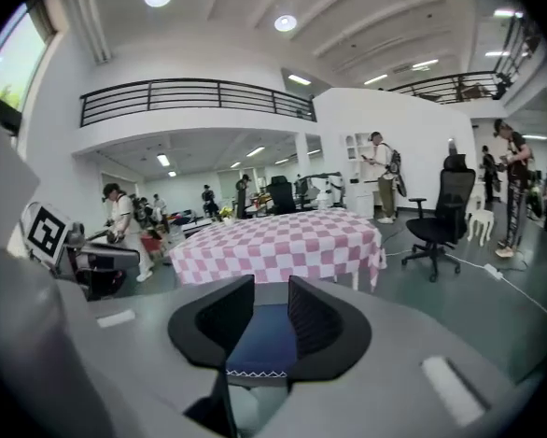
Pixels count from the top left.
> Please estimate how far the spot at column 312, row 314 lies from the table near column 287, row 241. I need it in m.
My estimate is 0.59 m.
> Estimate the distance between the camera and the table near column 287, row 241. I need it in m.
I'd estimate 0.66 m.
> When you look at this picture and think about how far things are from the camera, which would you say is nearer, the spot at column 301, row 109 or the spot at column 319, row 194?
The spot at column 319, row 194 is closer to the camera.
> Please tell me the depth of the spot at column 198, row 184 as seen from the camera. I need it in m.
4.96 m.
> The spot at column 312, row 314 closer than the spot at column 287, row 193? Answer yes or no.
Yes
